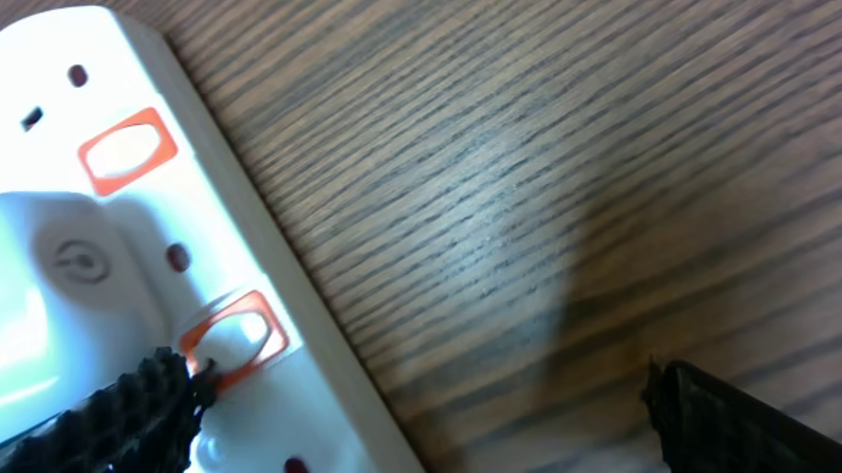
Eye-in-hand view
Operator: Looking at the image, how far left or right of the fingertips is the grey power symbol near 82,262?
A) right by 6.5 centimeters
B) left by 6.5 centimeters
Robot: B
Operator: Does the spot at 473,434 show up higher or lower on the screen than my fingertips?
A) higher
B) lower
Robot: B
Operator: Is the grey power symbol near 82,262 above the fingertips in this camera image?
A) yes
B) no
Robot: A
